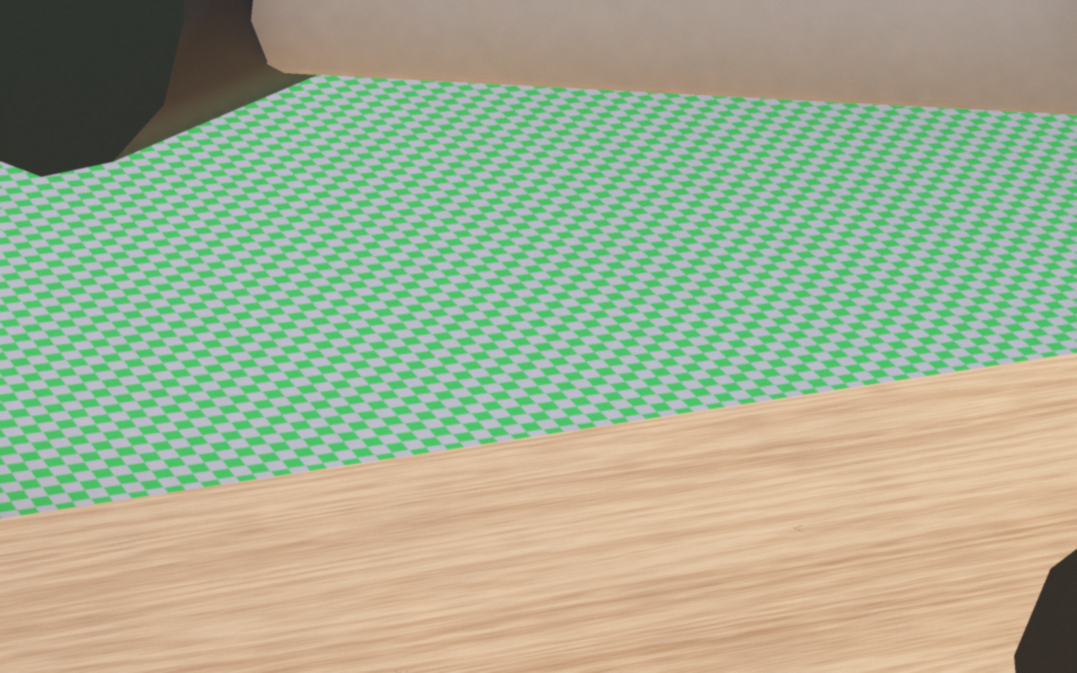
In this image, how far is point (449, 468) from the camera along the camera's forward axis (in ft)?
3.340

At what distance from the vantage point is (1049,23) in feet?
2.019

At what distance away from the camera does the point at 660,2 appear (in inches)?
25.61

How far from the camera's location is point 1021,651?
2.123 feet

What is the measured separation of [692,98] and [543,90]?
13.5 cm

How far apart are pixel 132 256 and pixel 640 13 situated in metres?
2.349

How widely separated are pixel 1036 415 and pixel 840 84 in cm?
43.6

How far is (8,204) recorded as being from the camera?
3.056 m

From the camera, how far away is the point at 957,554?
99.2 centimetres

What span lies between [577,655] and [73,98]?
10.97 inches

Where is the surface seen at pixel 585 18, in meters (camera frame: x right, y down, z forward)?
(0.008, -0.056, 0.661)

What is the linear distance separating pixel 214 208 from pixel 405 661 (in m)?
2.173

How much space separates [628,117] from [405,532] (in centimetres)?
234.7

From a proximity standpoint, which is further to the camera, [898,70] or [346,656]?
[346,656]

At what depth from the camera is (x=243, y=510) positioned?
0.989 meters

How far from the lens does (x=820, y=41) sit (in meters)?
0.639

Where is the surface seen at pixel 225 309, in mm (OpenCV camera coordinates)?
(-243, -21, 2900)

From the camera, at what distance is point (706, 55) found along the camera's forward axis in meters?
0.655

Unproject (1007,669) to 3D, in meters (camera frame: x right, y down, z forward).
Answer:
(0.118, 0.084, 0.939)
